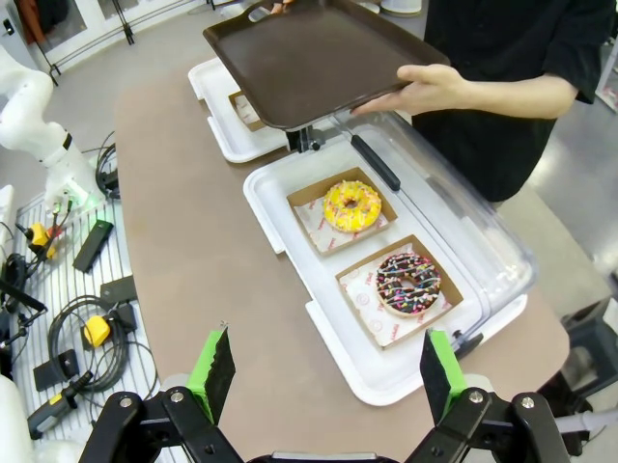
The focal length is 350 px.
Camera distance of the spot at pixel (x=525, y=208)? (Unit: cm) 157.5
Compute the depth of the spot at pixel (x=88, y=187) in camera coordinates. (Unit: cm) 86.9
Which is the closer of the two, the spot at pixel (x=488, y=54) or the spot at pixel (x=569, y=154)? spot at pixel (x=488, y=54)
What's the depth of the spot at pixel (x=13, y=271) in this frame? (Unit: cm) 73.7
